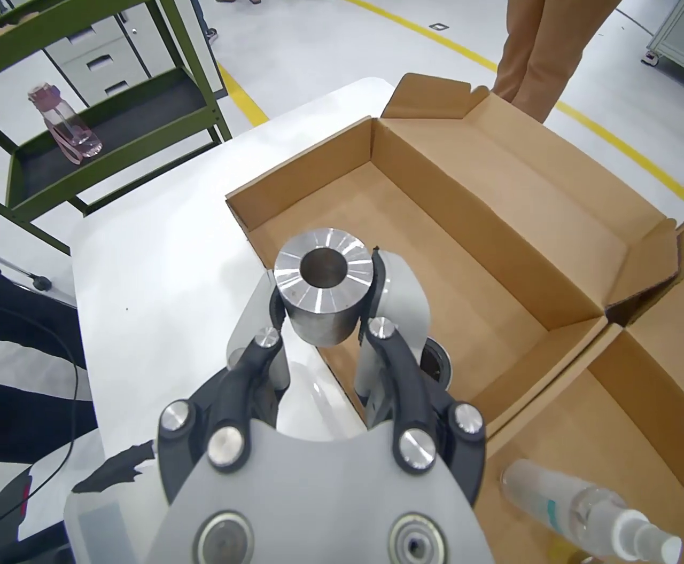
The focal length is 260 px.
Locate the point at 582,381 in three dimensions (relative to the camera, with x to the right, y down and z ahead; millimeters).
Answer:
(244, 107, 226)

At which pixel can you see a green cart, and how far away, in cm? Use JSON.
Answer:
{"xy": [107, 123], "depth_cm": 80.7}

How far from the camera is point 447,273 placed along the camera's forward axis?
0.287 meters

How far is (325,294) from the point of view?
101 millimetres

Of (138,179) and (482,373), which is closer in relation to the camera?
(482,373)

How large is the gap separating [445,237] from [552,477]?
0.237m

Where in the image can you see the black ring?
(438, 368)

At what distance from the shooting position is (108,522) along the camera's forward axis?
0.221m

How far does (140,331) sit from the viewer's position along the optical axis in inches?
11.86

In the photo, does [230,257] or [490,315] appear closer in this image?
[490,315]

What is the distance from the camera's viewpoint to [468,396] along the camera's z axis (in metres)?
0.236

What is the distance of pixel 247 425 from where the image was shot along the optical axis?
6.2 centimetres

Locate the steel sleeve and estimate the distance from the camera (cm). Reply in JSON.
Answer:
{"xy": [320, 315], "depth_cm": 9.9}

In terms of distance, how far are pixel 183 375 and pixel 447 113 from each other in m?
0.498

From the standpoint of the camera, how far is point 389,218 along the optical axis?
325mm

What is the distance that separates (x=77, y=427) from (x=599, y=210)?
1040 mm

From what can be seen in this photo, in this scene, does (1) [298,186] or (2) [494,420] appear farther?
(1) [298,186]

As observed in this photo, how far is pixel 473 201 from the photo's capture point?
0.253 m

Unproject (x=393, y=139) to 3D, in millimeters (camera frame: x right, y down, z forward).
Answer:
(75, -160, 305)

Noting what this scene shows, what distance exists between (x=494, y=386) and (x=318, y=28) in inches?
104.18
